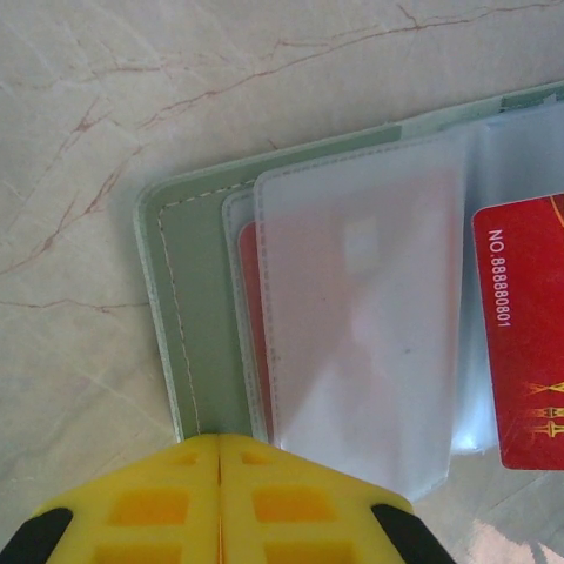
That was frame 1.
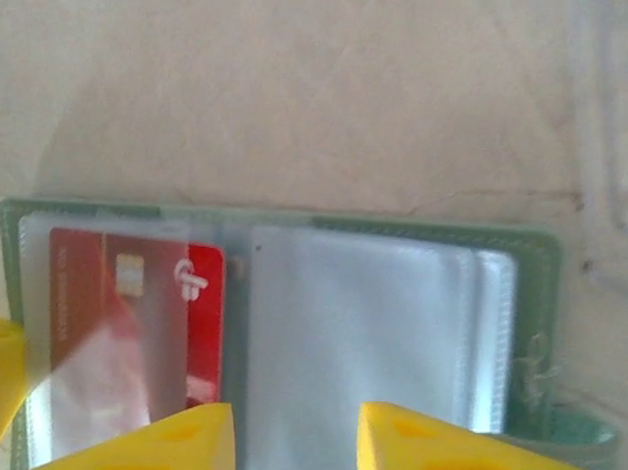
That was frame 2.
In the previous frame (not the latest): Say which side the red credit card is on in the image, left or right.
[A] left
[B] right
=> B
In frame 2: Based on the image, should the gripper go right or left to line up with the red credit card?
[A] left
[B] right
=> A
